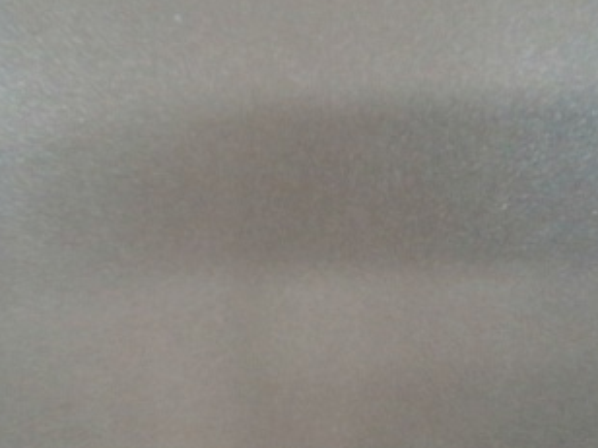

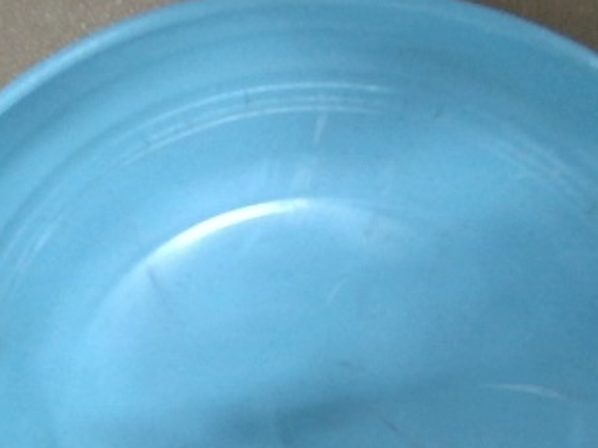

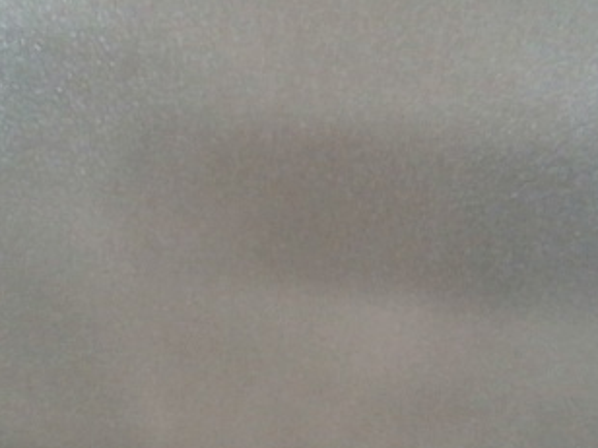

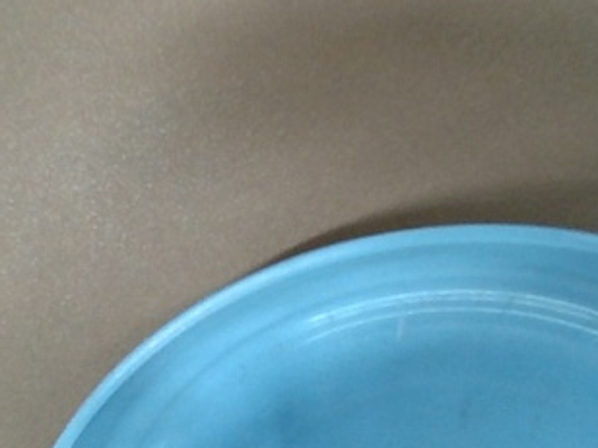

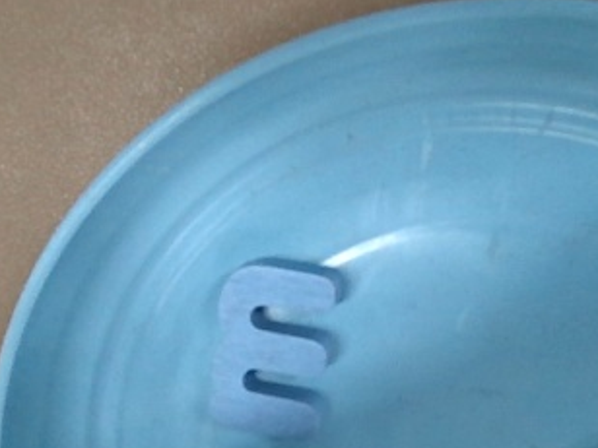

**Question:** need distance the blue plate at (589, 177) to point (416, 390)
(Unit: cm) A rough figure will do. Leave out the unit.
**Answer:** 6

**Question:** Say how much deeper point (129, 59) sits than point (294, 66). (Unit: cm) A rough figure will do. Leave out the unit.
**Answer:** 3

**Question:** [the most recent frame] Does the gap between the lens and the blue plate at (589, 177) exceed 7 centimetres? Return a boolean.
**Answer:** true

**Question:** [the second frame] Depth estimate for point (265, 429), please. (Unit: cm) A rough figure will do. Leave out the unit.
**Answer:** 17

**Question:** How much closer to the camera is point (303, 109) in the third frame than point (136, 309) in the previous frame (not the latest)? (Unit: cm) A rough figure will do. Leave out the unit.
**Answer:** 3

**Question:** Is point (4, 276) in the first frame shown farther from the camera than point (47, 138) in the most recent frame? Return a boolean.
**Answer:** false

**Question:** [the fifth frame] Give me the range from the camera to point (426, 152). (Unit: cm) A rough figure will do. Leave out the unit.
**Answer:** 15

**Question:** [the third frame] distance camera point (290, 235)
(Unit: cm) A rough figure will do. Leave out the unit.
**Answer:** 14

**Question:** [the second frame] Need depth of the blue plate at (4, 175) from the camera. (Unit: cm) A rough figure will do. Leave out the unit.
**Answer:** 15

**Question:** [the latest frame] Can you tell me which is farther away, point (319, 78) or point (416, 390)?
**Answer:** point (416, 390)

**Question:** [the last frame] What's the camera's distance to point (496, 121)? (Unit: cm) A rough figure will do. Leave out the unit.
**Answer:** 14

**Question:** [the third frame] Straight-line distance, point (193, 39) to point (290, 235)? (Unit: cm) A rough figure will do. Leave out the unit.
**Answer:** 4

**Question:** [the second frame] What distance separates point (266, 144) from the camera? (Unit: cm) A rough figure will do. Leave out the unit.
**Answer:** 15

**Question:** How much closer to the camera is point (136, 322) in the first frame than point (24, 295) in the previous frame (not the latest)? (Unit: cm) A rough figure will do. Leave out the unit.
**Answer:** 3

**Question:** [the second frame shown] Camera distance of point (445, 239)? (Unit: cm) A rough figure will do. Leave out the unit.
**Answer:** 16

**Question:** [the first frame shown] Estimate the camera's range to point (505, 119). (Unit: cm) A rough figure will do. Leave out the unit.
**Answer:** 14

